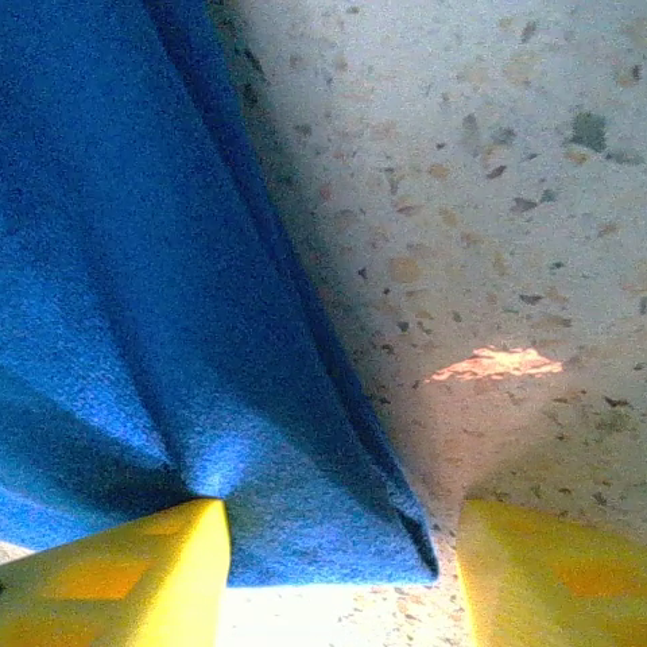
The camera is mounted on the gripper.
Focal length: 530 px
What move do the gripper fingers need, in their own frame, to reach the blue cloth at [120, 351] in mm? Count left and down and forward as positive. [36, -31, 8]
